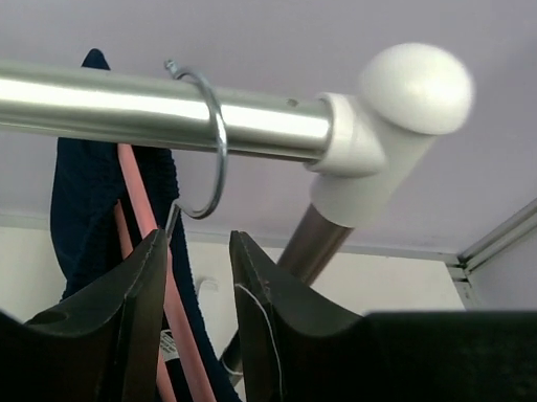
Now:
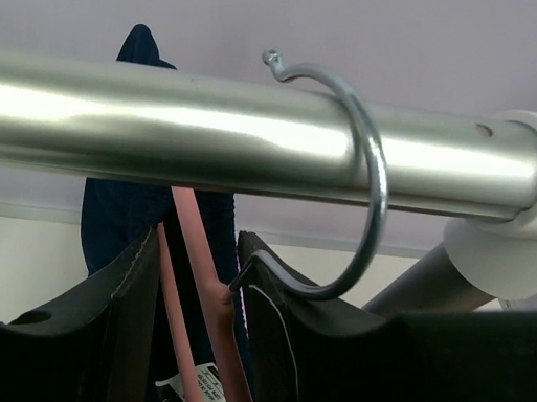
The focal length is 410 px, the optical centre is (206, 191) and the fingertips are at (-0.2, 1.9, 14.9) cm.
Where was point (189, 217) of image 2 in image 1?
[139, 199]
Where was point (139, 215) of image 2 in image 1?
[99, 201]
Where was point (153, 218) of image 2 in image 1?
[109, 200]
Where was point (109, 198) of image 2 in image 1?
[74, 192]
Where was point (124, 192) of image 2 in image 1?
[86, 185]
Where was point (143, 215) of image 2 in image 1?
[103, 200]
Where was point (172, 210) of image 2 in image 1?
[125, 194]
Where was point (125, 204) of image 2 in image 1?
[88, 196]
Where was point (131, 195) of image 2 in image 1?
[92, 187]
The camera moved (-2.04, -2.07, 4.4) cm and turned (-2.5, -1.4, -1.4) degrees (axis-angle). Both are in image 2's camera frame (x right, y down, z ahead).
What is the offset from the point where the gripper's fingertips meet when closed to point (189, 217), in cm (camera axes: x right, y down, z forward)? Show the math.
Same point in image 1: (139, 199)
Lens distortion: small
Corrected for the turn = (139, 199) rotated by (2.5, 1.4, 1.4) degrees = (149, 180)
Parallax in x = 149 − 189 = -40 px
Pixels from centre = 149 − 206 = -57 px
Depth = (focal length × move right − pixels from centre × move ahead) / parallax = (410 × (-2.04) − (-57) × 4.4) / (-40) = (-836.4 − (-250.8)) / (-40) = -585.6 / (-40) = 14.6 cm
Right of the camera = (x − centre x) × depth / focal length = (189 − 206) × 14.6 / 410 = -0.6 cm
Down from the camera = (y − centre y) × depth / focal length = (217 − 191) × 14.6 / 410 = 0.9 cm
From the fingertips = (right, down, depth) − fingertips = (-0.6, 0.9, 14.6) − (-0.2, 1.9, 14.9) = (-0.4, -1.0, -0.3) cm
Would closing now pinch that exact spot? maybe
